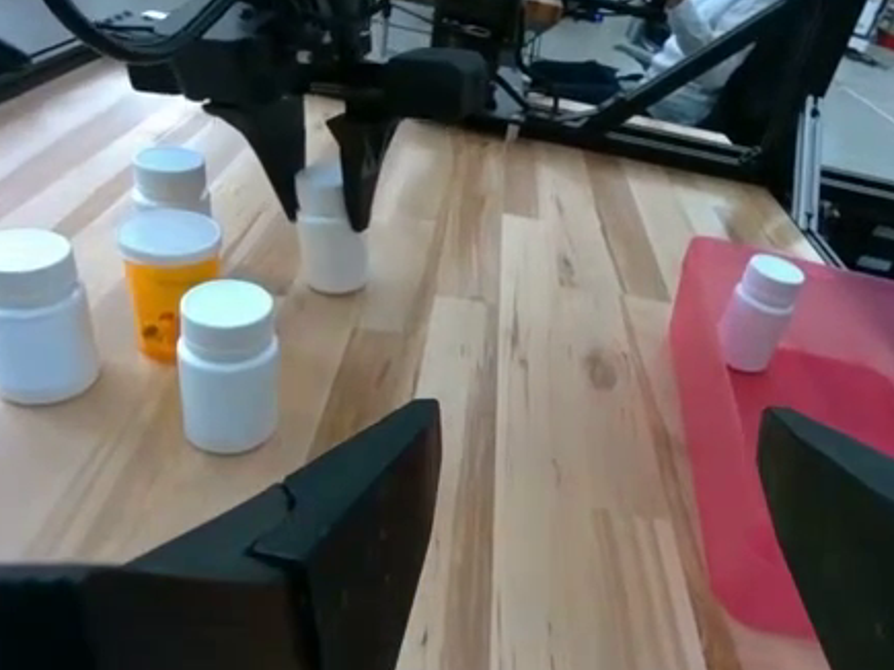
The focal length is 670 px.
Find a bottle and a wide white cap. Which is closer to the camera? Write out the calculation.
Bottle: at (25, 299), depth: about 27.0 cm
Wide white cap: at (167, 235), depth: about 31.6 cm
Compare the depths: 27.0 < 31.6
Closer to the camera: bottle
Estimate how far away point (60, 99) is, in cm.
56.0
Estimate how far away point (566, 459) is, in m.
0.35
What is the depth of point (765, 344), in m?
0.44
